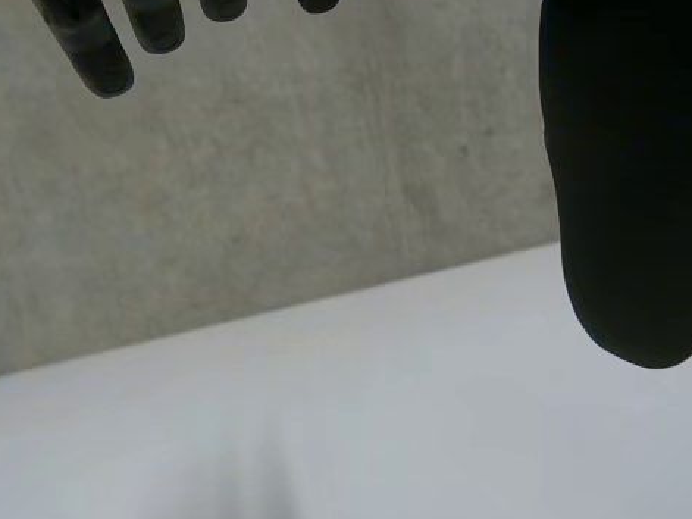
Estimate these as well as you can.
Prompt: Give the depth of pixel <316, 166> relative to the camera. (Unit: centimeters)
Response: 70.5 cm

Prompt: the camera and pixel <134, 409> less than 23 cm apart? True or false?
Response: false

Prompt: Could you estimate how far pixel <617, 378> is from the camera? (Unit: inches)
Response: 17.8 in

